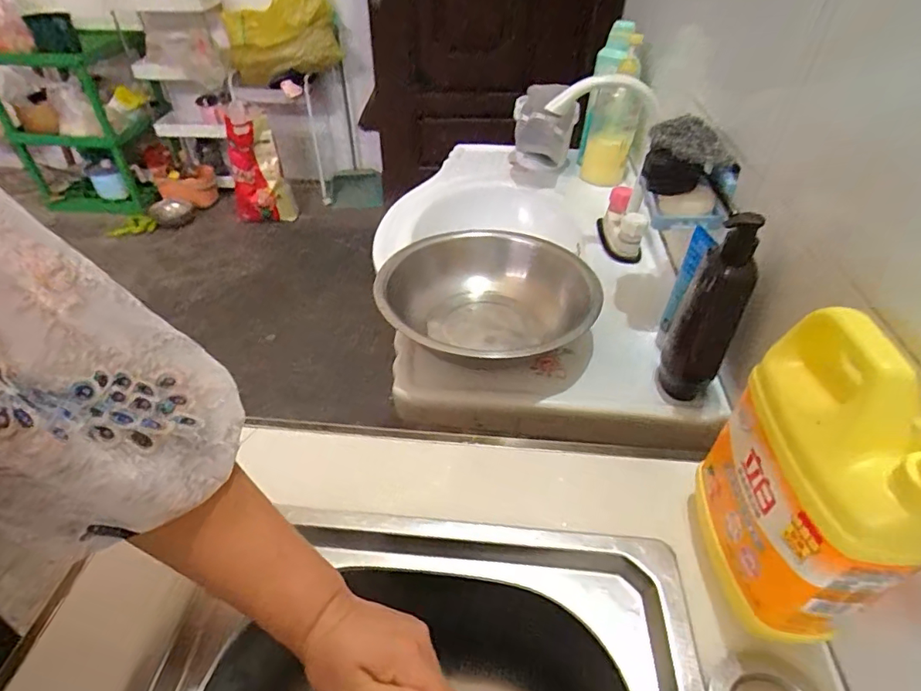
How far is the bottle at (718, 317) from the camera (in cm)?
54.5
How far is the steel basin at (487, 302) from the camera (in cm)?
67.3
